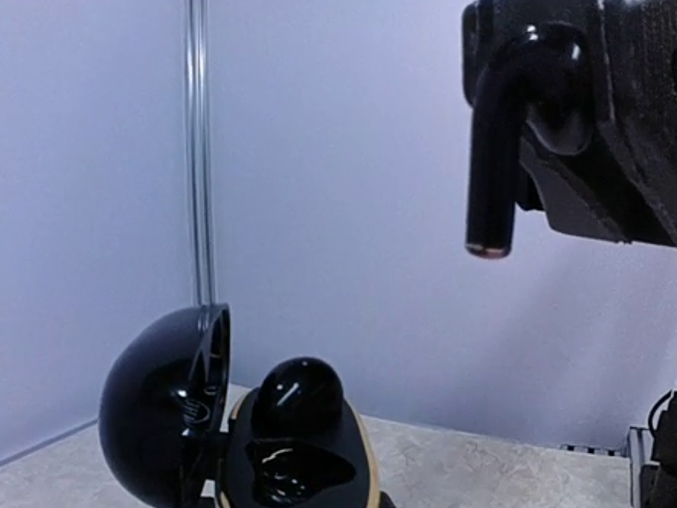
(1) How much extra depth does point (x=667, y=327) have over the charging case at (x=296, y=485)?
Solution: approx. 565 millimetres
(2) How much extra depth does point (x=449, y=221) have over point (x=48, y=196)?
Solution: approx. 99 millimetres
(3) How much extra depth does point (x=162, y=96) have over point (x=84, y=250)?
Solution: approx. 121 millimetres
(4) Measure the charging case at (x=296, y=485) to point (x=48, y=196), straight line.
Solution: approx. 712 millimetres
(5) how far away is point (x=109, y=17) from the camera in this shot
Solution: approx. 718 millimetres
(6) Say how far point (x=84, y=250) is from point (x=667, y=327).
Solution: approx. 826 millimetres
(7) Camera-to-point (x=412, y=350) range?
Solution: approx. 810 millimetres
(8) Tell me the distance between point (x=162, y=96) and point (x=412, y=350).
Solution: approx. 578 millimetres
